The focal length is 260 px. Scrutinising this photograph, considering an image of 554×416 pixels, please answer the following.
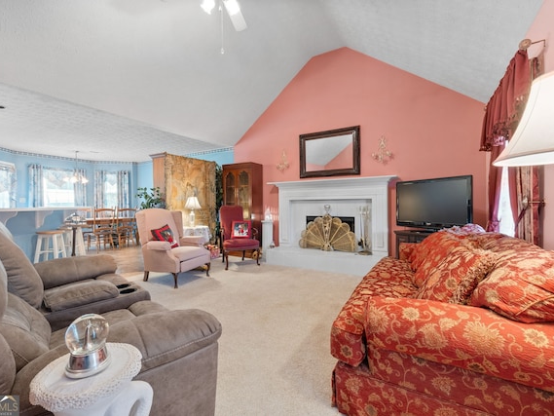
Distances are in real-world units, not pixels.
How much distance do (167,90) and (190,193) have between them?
2236mm

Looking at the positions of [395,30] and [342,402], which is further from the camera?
[395,30]

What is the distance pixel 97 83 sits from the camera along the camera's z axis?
10.6 feet

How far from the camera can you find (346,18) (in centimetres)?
351

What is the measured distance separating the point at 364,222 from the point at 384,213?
1.25 feet

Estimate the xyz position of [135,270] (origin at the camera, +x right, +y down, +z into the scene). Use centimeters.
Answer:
(-231, 102, 426)

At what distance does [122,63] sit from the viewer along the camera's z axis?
3.18 m

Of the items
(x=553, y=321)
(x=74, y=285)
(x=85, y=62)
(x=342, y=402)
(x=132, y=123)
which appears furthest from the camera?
(x=132, y=123)

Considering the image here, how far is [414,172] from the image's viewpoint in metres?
4.00

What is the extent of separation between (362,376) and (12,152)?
30.3 ft

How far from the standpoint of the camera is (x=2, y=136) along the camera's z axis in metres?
5.34

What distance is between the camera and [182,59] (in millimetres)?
3553

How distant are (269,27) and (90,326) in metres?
4.26

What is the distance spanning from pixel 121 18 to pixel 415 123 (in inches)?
156

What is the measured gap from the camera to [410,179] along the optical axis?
401 centimetres

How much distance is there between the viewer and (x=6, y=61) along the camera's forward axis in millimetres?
2614

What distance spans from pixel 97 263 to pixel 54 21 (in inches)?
95.3

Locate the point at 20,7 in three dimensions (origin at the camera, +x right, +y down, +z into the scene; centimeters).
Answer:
(-229, -179, 229)

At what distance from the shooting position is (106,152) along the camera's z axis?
22.9ft

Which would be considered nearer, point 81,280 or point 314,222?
point 81,280

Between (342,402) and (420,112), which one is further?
(420,112)

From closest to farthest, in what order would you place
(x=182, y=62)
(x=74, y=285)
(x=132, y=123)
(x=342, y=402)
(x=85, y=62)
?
(x=342, y=402) → (x=74, y=285) → (x=85, y=62) → (x=182, y=62) → (x=132, y=123)

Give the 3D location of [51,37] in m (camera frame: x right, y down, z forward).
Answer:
(-2.29, -1.72, 2.60)
